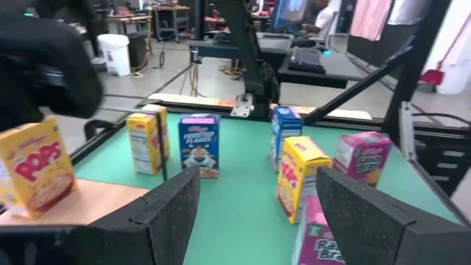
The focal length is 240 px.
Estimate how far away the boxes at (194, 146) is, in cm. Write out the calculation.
Physical size ≈ 6.9 cm
Endpoints: (179, 146), (217, 146)
Apparent size = 217 − 179 = 38 px
Distance = focal length × physical size ÷ apparent size = 240 × 6.9 ÷ 38 = 43.6 cm
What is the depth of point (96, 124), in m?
0.592
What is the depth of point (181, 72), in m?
3.807
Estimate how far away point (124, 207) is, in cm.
6.7
